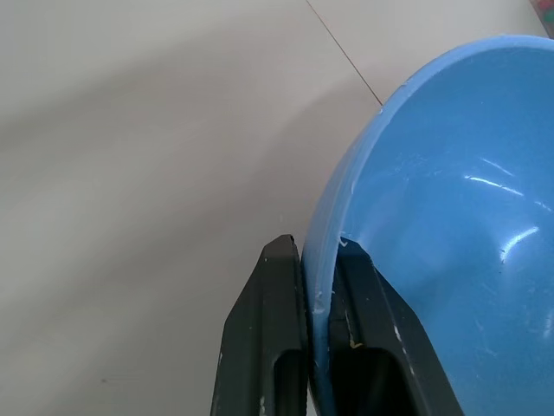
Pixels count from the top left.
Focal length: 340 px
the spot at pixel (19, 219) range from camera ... 103 millimeters
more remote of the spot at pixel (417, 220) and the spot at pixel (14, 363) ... the spot at pixel (417, 220)
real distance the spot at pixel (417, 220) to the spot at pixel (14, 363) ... 137 millimeters
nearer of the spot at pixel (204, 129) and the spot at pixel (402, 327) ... the spot at pixel (402, 327)
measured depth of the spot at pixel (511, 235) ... 141 millimeters
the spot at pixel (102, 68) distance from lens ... 123 millimeters
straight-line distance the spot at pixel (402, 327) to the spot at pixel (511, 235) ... 110 millimeters
